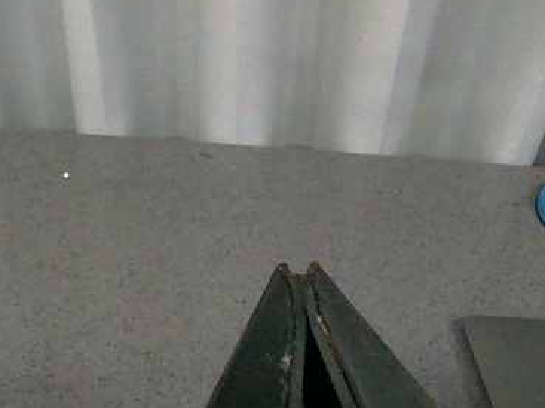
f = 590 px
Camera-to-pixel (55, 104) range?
roughly 642 mm
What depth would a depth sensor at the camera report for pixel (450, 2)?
roughly 572 mm
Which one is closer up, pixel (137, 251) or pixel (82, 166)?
pixel (137, 251)
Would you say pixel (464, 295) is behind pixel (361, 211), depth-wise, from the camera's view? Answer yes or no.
no
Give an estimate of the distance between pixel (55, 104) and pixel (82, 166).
roughly 105 mm
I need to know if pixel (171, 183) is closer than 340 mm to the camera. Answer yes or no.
no
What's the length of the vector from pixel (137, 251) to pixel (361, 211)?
roughly 212 mm
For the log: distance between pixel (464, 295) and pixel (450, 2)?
roughly 283 mm
